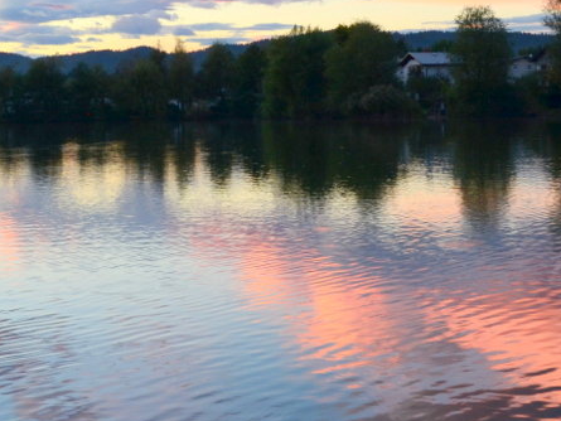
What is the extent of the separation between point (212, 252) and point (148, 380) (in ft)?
35.2

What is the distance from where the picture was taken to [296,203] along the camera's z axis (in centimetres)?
3503

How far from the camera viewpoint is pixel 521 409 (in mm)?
12190

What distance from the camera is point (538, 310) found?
55.9ft

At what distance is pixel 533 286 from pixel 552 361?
5.14 meters

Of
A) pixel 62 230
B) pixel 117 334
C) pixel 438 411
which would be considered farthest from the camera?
pixel 62 230

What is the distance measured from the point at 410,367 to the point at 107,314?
260 inches

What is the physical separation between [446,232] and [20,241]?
11.7 m

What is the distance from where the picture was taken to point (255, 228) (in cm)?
2907

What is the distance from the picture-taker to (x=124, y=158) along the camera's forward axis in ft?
216

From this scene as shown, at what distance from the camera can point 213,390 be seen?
13.8 meters

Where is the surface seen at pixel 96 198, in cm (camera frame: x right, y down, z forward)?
(-698, -54, 4024)

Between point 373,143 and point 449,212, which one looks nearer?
point 449,212

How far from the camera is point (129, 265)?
23958mm

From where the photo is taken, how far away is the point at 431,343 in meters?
15.5

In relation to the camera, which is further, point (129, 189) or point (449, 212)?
point (129, 189)

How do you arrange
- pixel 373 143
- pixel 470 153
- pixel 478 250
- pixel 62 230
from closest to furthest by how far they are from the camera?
pixel 478 250, pixel 62 230, pixel 470 153, pixel 373 143

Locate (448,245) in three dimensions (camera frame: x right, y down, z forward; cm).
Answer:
(415, 87, 2459)

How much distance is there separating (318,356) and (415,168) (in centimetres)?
3442

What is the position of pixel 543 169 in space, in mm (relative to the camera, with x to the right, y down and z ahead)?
(12151, -1817, 45003)

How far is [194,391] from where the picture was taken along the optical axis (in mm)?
13763

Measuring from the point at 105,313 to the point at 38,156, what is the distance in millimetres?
53012

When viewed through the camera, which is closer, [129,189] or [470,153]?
[129,189]
